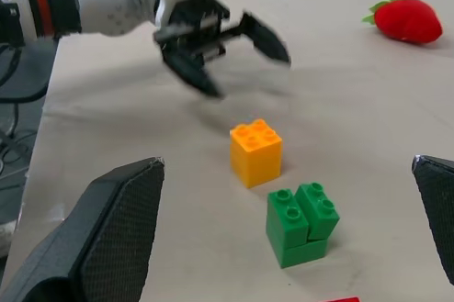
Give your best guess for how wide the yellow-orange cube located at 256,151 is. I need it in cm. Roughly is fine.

4 centimeters

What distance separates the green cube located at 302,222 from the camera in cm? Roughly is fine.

21 centimeters

